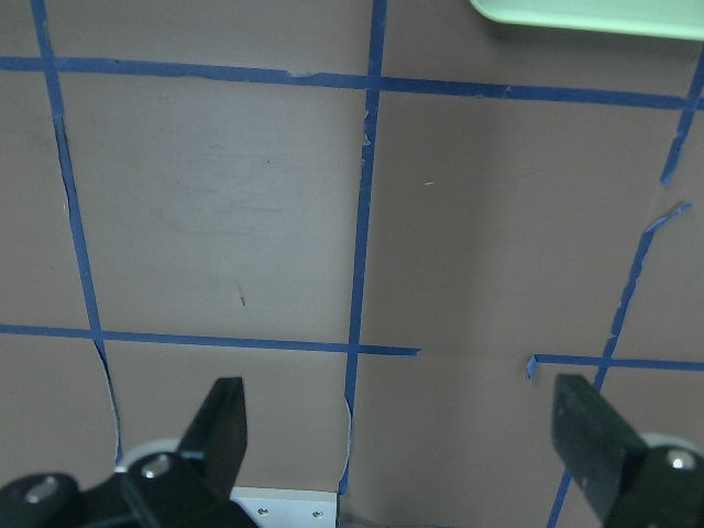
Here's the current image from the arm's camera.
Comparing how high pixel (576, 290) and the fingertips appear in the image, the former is higher.
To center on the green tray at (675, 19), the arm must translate right.
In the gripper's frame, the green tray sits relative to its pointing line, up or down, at 16.5 cm up.
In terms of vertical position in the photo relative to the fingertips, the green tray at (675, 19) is further up.
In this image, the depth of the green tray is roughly 36.2 cm.
